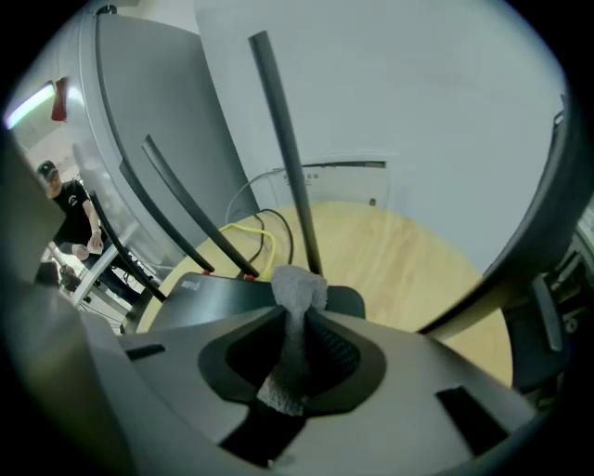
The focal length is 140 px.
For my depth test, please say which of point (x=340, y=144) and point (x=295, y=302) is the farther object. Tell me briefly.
Checking point (x=340, y=144) against point (x=295, y=302), the farther from the camera turns out to be point (x=340, y=144).
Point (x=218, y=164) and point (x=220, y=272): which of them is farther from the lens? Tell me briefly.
Between point (x=218, y=164) and point (x=220, y=272), the one lying at greater depth is point (x=218, y=164).
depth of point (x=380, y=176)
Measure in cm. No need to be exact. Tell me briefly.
The camera is separated from point (x=380, y=176) by 27 centimetres.
